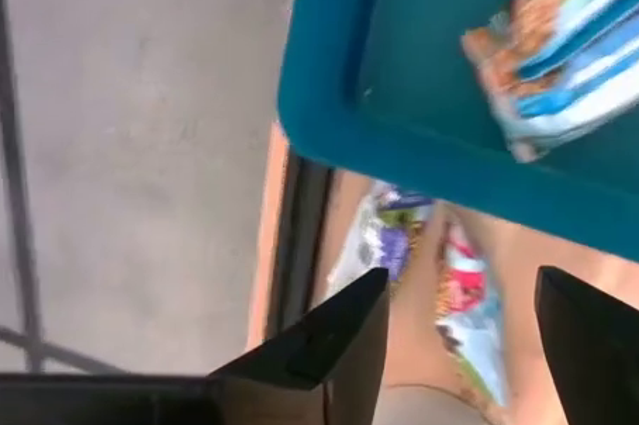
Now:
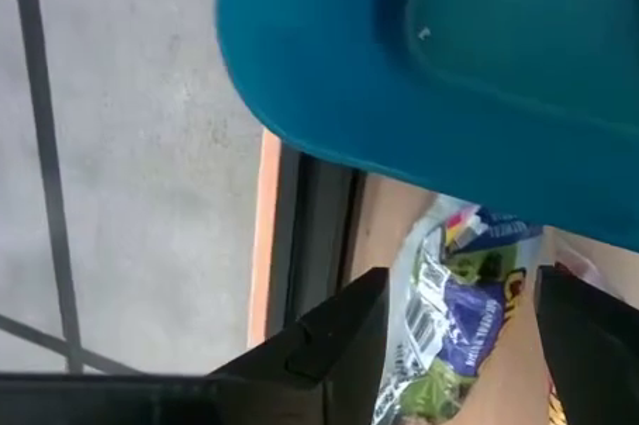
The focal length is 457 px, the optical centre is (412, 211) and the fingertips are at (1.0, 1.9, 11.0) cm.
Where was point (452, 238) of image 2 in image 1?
[382, 204]
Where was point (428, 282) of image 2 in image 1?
[370, 230]
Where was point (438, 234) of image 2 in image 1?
[375, 202]
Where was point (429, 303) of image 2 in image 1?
[371, 243]
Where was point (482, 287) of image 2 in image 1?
[398, 228]
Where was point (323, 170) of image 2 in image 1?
[311, 176]
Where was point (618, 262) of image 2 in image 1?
[476, 220]
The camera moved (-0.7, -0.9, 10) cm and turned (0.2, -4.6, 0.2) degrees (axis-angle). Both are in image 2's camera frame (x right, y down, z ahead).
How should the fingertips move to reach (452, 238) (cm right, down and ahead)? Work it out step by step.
In image 1: (382, 204)
Lens distortion: small
With the camera's turn undone = (382, 204) rotated by (-0.2, 4.6, -0.2) degrees = (419, 206)
Shift in x = 419 - 452 = -33 px
Pixels from centre = 419 - 412 = 7 px
Depth = (focal length × move right - pixels from centre × move ahead) / shift = (457 × (-0.7) - 7 × 10) / (-33) = (-319.9 - 70) / (-33) = -389.9 / (-33) = 11.8 cm
Right of the camera = (x - centre x) × depth / focal length = (452 - 412) × 11.8 / 457 = 1.0 cm
Down from the camera = (y - centre y) × depth / focal length = (238 - 211) × 11.8 / 457 = 0.7 cm
Offset = (right, down, depth) - fingertips = (1.0, 0.7, 11.8) - (1.0, 1.9, 11.0) = (0.0, -1.2, 0.8) cm
Is that point where the fingertips would close? maybe
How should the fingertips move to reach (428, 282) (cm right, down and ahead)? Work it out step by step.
In image 1: (370, 230)
Lens distortion: small
With the camera's turn undone = (370, 230) rotated by (-0.2, 4.6, -0.2) degrees = (407, 232)
Shift in y = 232 - 282 = -50 px
Pixels from centre = 232 - 211 = 21 px
Depth = (focal length × move down - pixels from centre × move ahead) / shift = (457 × (-0.9) - 21 × 10) / (-50) = (-411.3 - 210) / (-50) = -621.3 / (-50) = 12.4 cm
Right of the camera = (x - centre x) × depth / focal length = (428 - 412) × 12.4 / 457 = 0.4 cm
Down from the camera = (y - centre y) × depth / focal length = (282 - 211) × 12.4 / 457 = 1.9 cm
Offset = (right, down, depth) - fingertips = (0.4, 1.9, 12.4) - (1.0, 1.9, 11.0) = (-0.6, 0.0, 1.4) cm
Is that point where the fingertips would close? maybe
